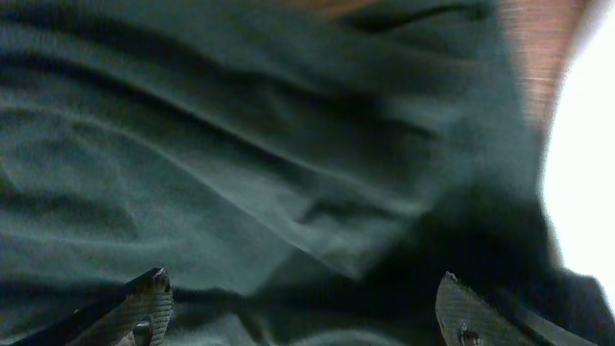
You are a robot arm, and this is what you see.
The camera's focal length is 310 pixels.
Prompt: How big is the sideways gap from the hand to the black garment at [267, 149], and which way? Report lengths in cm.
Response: For the black garment at [267, 149]: 1.6 centimeters to the left.

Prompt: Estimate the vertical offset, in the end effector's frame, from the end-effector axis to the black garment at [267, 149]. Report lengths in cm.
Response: The up/down move of the end effector in its own frame that lines it up with the black garment at [267, 149] is 2.5 centimeters up.

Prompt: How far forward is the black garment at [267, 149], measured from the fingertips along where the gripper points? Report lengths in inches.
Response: About 2.1 inches along the axis.

